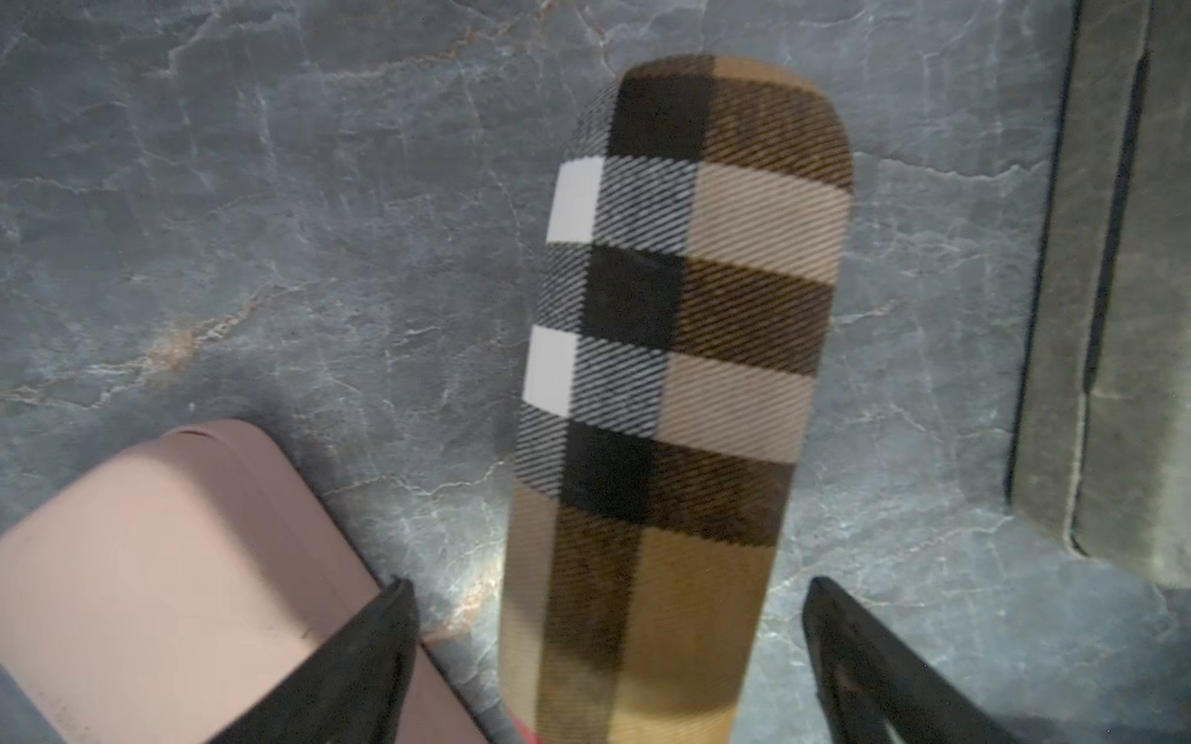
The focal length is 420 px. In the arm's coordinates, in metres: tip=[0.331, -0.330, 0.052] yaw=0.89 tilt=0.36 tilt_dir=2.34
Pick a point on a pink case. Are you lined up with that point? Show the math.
Pink case: at (183, 571)
Spot straight below the gripper: (595, 527)
Offset right in the picture ≈ -0.101 m
Offset up in the picture ≈ 0.003 m
Picture right, in the arm's axes = (cos(yaw), sin(yaw)) = (cos(0.89), sin(0.89)) = (0.629, 0.777)
Picture up, in the arm's axes = (-sin(yaw), cos(yaw)) = (-0.777, 0.629)
Move = offset right × picture right + offset up × picture up = -0.101 × (0.629, 0.777) + 0.003 × (-0.777, 0.629) = (-0.066, -0.077) m
Target = tip + move = (0.331, -0.330) + (-0.066, -0.077) = (0.265, -0.407) m
Distance to move = √((-0.066)² + (-0.077)²) = 0.101 m
Lined up (within 0.02 m)? 0.101 ≥ 0.02, so no
